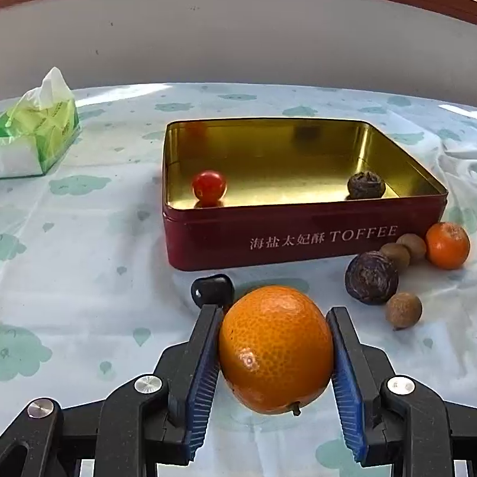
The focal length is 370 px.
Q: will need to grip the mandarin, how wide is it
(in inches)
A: 1.3 in
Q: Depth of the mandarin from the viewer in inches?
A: 3.7 in
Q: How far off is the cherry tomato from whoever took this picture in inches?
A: 12.5 in
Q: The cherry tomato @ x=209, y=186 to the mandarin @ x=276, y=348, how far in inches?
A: 9.4 in
